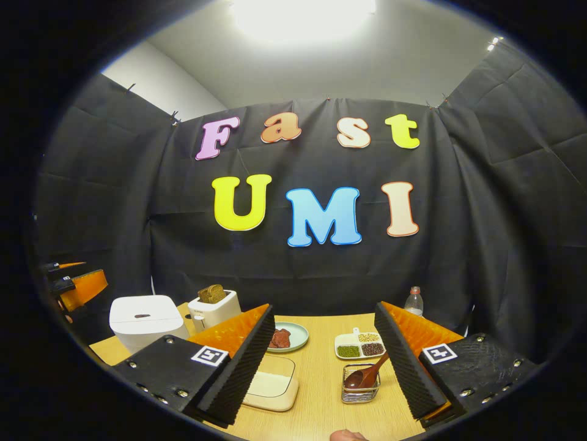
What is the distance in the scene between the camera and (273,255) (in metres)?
0.942

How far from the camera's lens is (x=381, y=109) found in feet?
3.323

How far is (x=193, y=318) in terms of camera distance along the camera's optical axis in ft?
1.719

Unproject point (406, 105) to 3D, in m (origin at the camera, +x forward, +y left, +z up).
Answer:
(0.992, -0.746, 0.938)

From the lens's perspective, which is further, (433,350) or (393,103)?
(393,103)

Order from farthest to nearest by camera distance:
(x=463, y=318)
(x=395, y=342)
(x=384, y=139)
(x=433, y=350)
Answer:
1. (x=384, y=139)
2. (x=463, y=318)
3. (x=395, y=342)
4. (x=433, y=350)

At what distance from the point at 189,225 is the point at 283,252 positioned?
0.576 meters

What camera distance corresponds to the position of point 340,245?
0.902m

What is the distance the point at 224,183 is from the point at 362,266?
2.834 ft

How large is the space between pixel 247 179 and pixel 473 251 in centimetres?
117.0

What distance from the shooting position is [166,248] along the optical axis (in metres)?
1.032

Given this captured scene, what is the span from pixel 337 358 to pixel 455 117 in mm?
1498

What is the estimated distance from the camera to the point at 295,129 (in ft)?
3.405

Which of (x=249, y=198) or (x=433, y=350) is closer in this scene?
(x=433, y=350)

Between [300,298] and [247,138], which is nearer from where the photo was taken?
[300,298]

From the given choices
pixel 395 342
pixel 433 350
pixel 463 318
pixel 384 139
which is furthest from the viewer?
pixel 384 139

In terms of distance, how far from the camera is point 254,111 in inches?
43.88

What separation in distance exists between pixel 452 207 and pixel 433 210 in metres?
0.106

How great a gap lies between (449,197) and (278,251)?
915mm

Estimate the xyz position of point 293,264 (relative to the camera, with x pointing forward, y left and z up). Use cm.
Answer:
(92.1, 0.2, -23.5)

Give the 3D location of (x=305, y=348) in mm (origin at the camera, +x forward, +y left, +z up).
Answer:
(519, -20, -470)

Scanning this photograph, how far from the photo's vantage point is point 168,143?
1140 millimetres

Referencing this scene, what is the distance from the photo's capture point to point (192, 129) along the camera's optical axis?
113.2 cm
